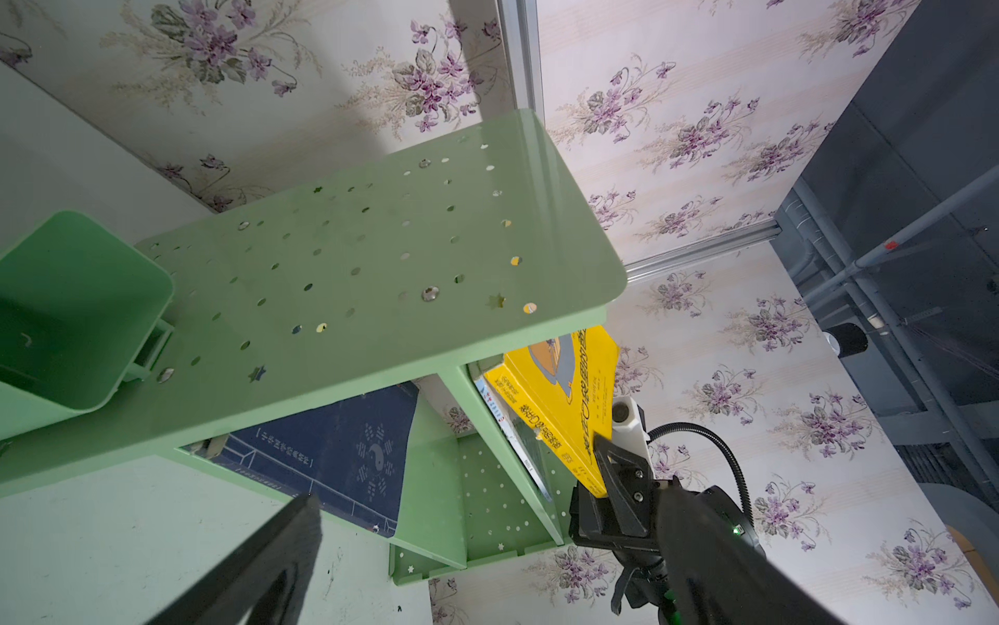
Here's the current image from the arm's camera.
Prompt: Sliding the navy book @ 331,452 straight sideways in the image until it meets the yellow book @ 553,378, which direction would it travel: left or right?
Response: Right

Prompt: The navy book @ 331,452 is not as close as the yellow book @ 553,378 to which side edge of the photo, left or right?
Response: Right

